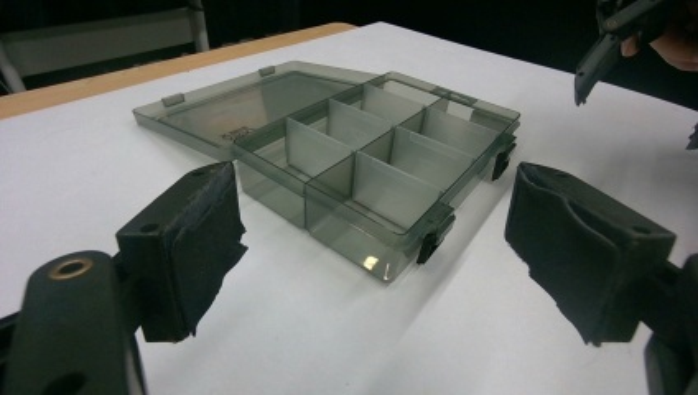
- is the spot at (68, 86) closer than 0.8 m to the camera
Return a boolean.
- True
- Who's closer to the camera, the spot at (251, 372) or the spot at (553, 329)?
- The spot at (251, 372)
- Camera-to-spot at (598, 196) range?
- 0.082 m
